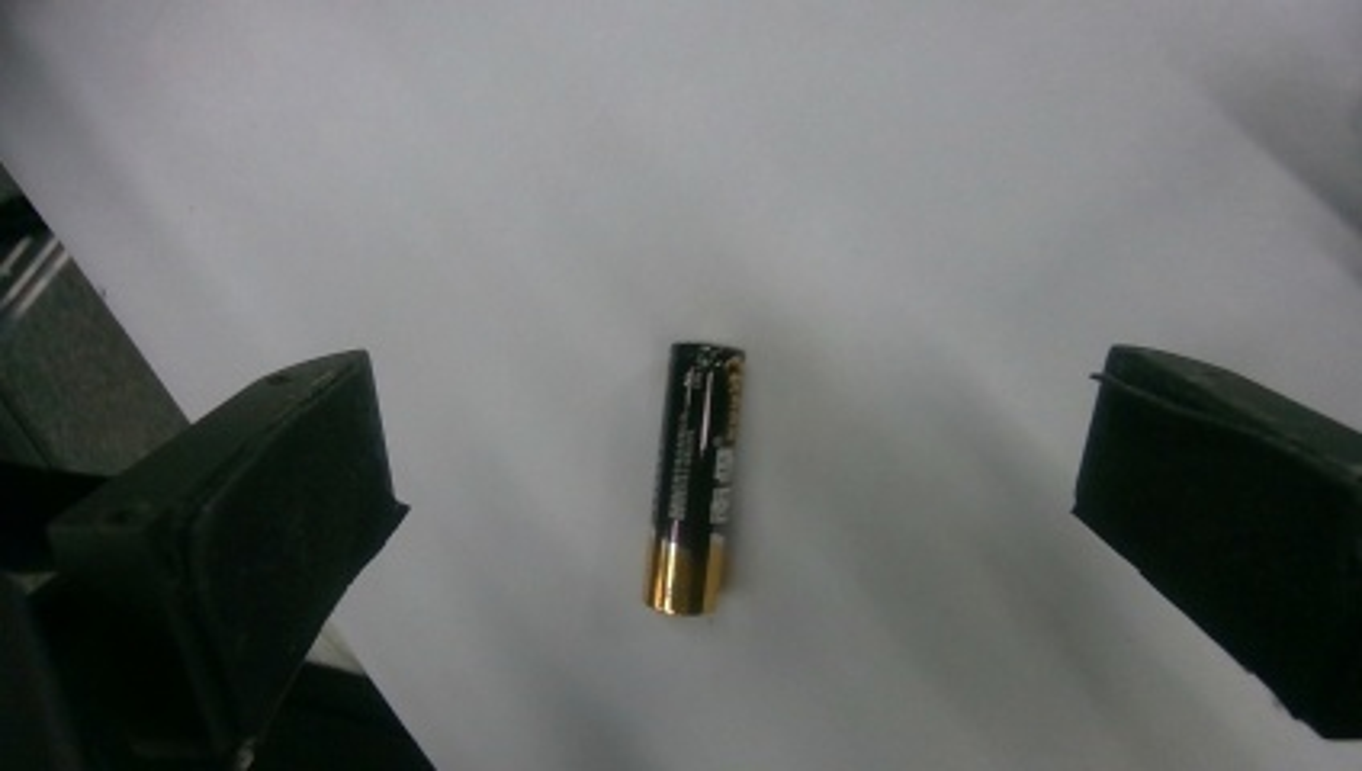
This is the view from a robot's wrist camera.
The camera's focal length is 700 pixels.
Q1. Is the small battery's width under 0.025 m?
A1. yes

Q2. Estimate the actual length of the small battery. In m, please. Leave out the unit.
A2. 0.049

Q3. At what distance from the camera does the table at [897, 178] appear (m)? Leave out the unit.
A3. 0.130

